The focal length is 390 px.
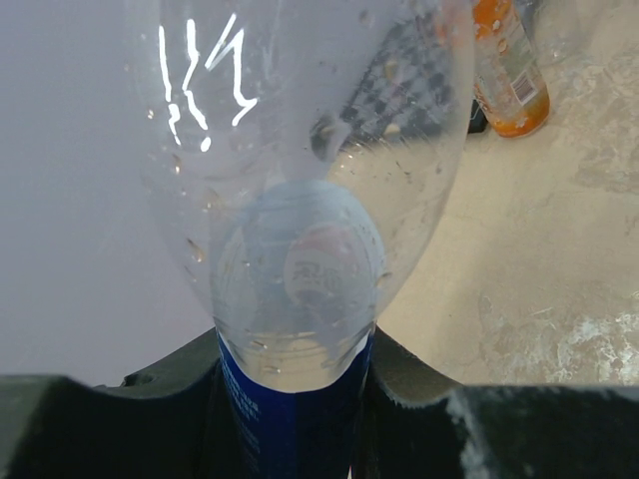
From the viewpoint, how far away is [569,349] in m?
0.320

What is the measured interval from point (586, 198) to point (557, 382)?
0.182m

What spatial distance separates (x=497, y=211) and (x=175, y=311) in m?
0.488

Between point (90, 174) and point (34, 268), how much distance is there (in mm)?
141

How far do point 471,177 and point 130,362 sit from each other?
55.6cm

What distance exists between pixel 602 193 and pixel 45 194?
2.086 feet

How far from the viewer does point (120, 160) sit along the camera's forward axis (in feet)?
1.759

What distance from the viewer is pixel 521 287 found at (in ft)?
1.222

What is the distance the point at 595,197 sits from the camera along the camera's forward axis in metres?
0.371

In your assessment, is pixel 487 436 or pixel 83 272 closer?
pixel 487 436

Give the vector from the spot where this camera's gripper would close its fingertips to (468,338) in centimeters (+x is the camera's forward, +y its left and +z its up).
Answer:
(23.2, -14.8, -7.0)

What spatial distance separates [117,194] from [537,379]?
1.801 ft

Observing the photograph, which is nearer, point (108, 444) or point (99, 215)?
point (108, 444)

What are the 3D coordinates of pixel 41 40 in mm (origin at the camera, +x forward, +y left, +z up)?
(467, 345, 245)

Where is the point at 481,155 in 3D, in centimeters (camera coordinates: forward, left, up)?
(49.2, -19.8, 11.1)

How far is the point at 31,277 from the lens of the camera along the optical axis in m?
0.496

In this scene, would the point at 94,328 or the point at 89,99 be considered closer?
the point at 89,99

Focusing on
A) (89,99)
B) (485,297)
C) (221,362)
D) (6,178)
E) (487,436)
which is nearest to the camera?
(487,436)

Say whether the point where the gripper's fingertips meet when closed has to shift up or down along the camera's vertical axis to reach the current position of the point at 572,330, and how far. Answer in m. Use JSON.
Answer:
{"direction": "down", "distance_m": 0.050}

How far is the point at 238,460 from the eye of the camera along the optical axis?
0.102 m

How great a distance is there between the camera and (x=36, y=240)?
1.619 feet

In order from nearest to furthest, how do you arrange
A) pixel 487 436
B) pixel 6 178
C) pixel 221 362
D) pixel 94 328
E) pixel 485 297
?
pixel 487 436
pixel 221 362
pixel 485 297
pixel 6 178
pixel 94 328

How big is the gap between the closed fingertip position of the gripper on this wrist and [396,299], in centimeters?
33.0

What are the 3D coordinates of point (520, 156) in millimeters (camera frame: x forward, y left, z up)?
(453, -228, 101)

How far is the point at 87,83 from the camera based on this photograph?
501 millimetres

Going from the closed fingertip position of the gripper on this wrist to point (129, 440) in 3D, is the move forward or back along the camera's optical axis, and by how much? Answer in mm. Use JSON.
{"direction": "back", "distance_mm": 99}

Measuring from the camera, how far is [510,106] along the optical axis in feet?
1.410
